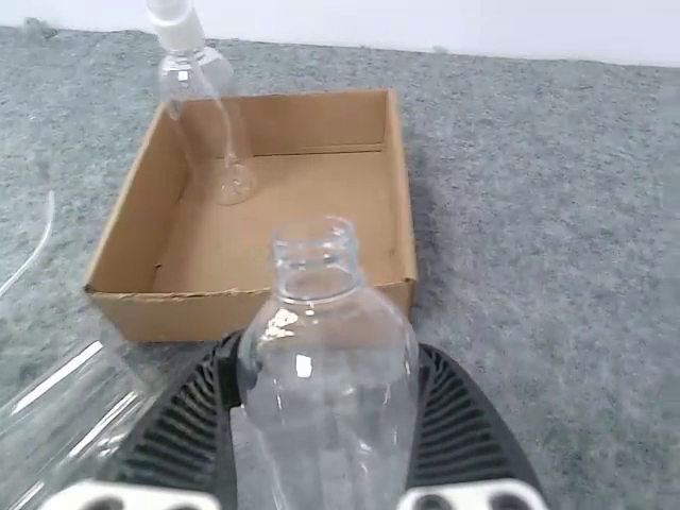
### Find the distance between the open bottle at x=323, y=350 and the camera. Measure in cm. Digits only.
11.5

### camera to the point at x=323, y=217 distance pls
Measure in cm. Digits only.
31.3

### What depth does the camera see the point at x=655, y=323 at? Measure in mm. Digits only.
258

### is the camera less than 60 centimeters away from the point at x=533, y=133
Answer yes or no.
yes

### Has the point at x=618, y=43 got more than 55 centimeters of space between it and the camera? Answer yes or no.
no

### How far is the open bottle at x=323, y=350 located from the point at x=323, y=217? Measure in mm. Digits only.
205

